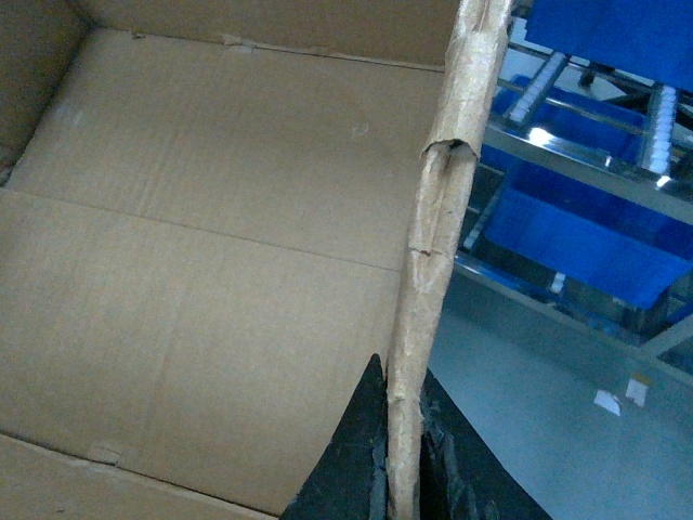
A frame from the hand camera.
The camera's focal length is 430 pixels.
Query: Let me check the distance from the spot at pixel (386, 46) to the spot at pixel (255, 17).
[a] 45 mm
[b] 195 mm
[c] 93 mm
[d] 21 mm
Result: c
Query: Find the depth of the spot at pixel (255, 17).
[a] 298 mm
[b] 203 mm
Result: a
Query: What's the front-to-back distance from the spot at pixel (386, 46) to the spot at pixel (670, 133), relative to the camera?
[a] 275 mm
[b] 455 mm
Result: b
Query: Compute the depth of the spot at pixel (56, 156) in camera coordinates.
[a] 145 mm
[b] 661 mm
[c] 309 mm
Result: c
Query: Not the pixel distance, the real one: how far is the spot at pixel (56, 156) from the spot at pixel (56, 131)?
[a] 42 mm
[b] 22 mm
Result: b
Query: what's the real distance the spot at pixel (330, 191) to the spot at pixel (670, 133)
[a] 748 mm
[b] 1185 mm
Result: a
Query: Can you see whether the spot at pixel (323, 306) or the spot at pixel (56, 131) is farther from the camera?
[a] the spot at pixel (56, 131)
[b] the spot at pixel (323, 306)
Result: a
